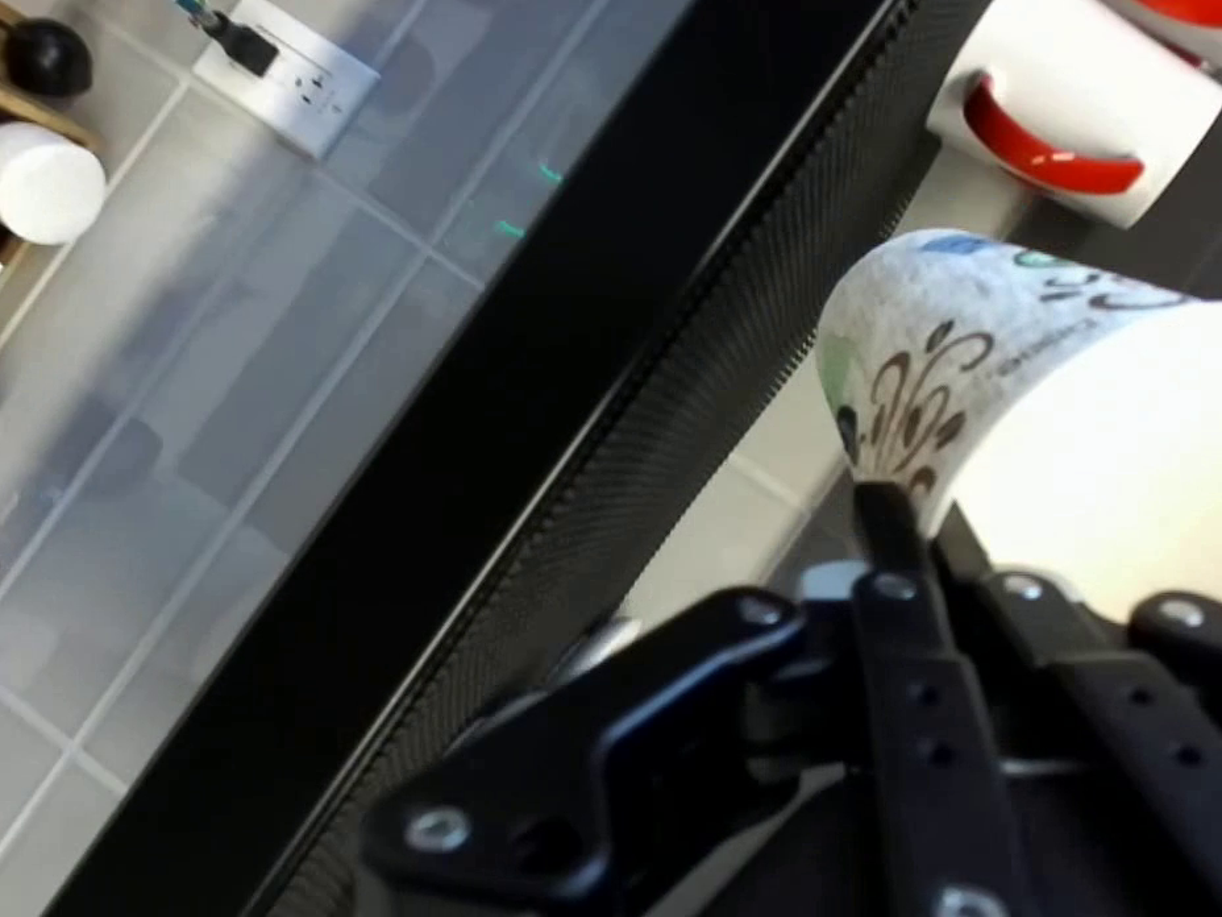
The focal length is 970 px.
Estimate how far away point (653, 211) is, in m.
0.268
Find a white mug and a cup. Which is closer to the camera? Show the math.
White mug: at (1076, 104), depth ≈ 41.8 cm
Cup: at (34, 181), depth ≈ 58.6 cm
Depths: 41.8 < 58.6
Closer: white mug
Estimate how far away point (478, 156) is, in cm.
64.2
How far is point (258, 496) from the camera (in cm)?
64.3
